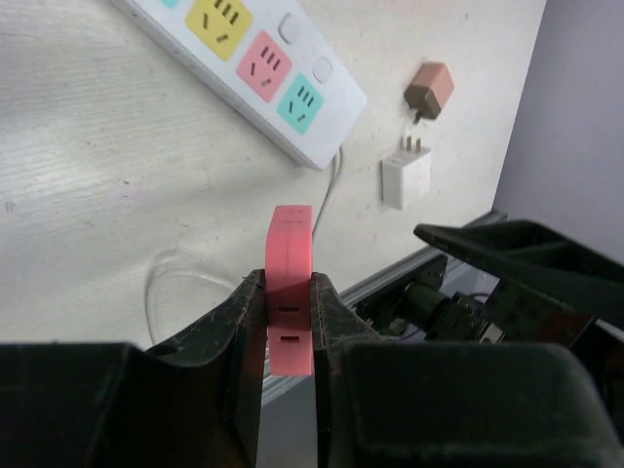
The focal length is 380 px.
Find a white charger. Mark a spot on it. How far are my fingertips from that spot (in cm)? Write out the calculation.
Where the fingertips would meet: pixel (290, 280), depth ≈ 14.9 cm
White charger: pixel (406, 170), depth ≈ 41.0 cm
Forward = object depth - fingertip depth = 41.0 - 14.9 = 26.1 cm
Right of the fingertips ≈ 11.4 cm
Down from the fingertips ≈ -8.9 cm
Total distance = √(forward² + right² + down²) = √(26.1² + 11.4² + (-8.9)²) = 29.8 cm
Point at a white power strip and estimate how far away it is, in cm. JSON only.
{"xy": [258, 51], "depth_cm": 25.1}
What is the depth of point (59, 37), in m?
0.207
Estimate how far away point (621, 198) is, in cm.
56.9
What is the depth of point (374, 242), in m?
0.482
